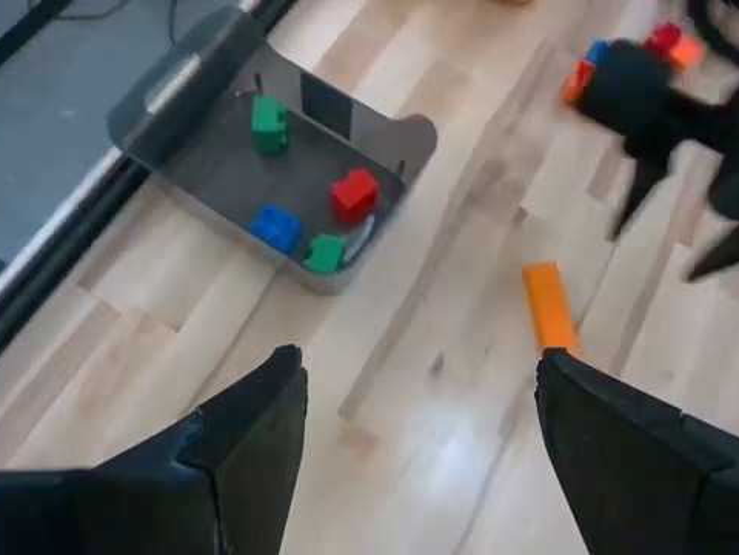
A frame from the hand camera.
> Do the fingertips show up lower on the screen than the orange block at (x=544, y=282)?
Yes.
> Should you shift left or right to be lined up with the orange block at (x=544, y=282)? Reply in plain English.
Should be right.
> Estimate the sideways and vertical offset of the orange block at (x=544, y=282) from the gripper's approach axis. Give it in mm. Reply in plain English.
Move 119 millimetres right and 78 millimetres down.
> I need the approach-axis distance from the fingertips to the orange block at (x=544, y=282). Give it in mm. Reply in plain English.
I'd say 272 millimetres.
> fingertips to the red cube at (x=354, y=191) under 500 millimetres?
Yes
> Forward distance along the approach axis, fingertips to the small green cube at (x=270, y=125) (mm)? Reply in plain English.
309 millimetres ahead.
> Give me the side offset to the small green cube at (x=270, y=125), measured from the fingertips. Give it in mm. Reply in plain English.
Looks like 95 millimetres left.
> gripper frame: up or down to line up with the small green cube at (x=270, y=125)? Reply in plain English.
Move the gripper up.
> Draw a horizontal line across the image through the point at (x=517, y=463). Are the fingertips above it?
Yes.
